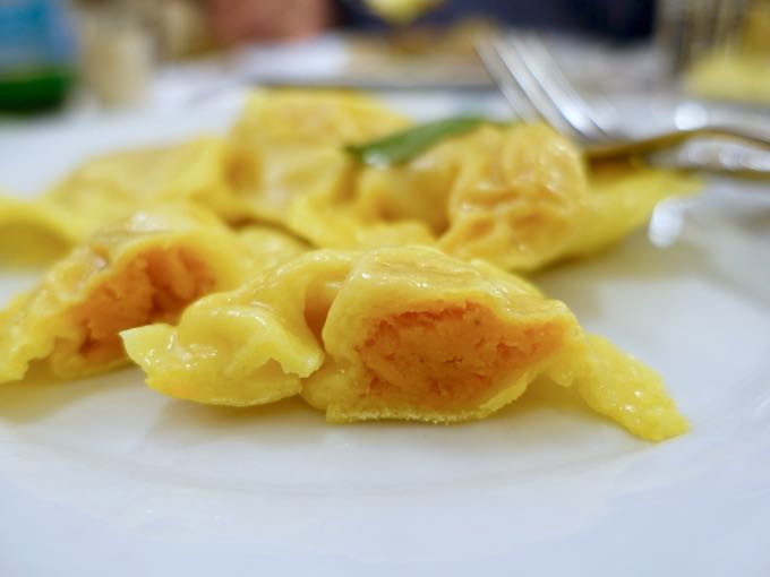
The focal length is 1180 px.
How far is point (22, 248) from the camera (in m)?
0.186
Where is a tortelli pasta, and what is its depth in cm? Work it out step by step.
Location: (394, 342)
Edge pixels: (122, 333), (657, 378)
Span in the image = √((657 - 122)² + (378 - 333)²) = 537 px
True span ≈ 6.2 cm
Distance from the camera = focal length × true span / span in the image = 1180 × 6.2 / 537 = 13.6 cm
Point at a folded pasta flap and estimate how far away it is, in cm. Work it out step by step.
Location: (629, 393)
Edge pixels: (587, 356), (676, 435)
Span in the image = √((676 - 587)² + (435 - 356)²) = 119 px
True span ≈ 1.4 cm
Distance from the camera = focal length × true span / span in the image = 1180 × 1.4 / 119 = 13.9 cm
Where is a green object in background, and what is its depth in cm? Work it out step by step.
Location: (413, 140)
Edge pixels: (356, 157), (502, 123)
Span in the image = √((502 - 356)² + (157 - 123)²) = 150 px
True span ≈ 2.3 cm
Distance from the camera = focal length × true span / span in the image = 1180 × 2.3 / 150 = 18.1 cm
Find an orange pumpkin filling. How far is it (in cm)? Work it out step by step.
Location: (451, 355)
Edge pixels: (365, 367), (562, 339)
Span in the image = √((562 - 365)² + (367 - 339)²) = 199 px
True span ≈ 2.3 cm
Distance from the camera = focal length × true span / span in the image = 1180 × 2.3 / 199 = 13.6 cm
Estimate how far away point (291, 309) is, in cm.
14.0
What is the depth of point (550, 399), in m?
0.138
